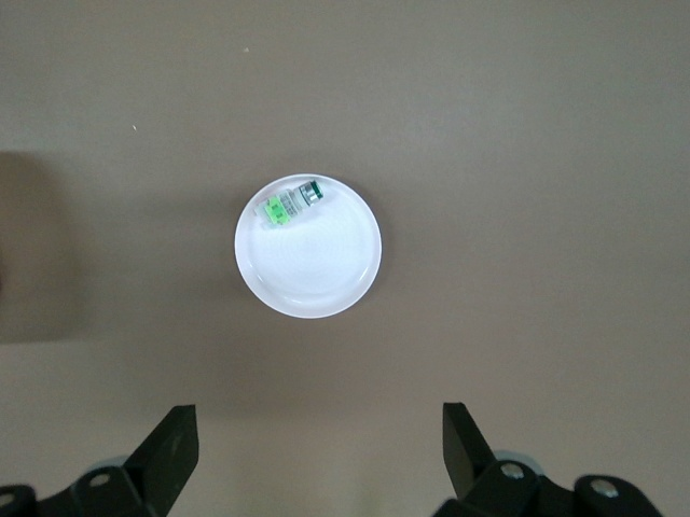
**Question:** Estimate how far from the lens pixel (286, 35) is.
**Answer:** 48.3 cm.

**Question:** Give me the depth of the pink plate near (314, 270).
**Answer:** 54.6 cm.

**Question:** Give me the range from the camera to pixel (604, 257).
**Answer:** 53.5 cm.

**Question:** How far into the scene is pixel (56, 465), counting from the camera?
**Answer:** 62.6 cm.

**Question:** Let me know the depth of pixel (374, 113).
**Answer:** 50.1 cm.

